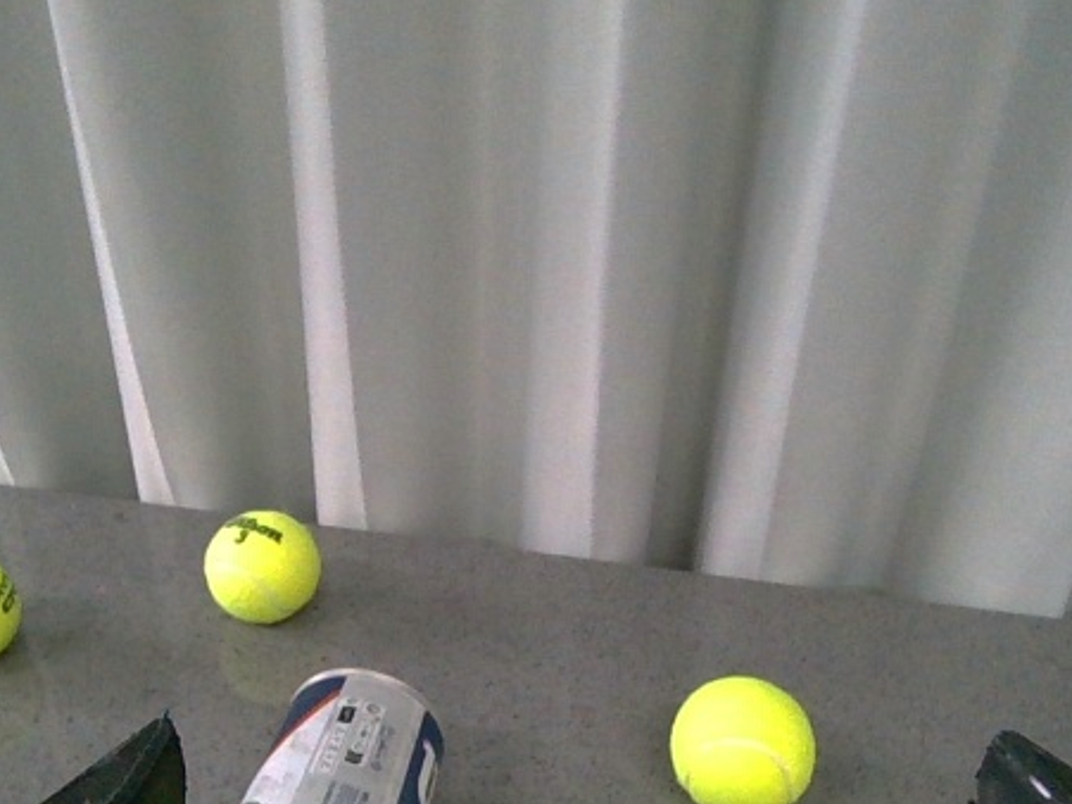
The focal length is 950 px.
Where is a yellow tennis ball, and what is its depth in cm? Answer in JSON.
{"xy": [740, 736], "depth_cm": 43.5}
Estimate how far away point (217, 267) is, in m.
0.631
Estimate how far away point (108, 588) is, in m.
0.626
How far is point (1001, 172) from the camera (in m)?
0.517
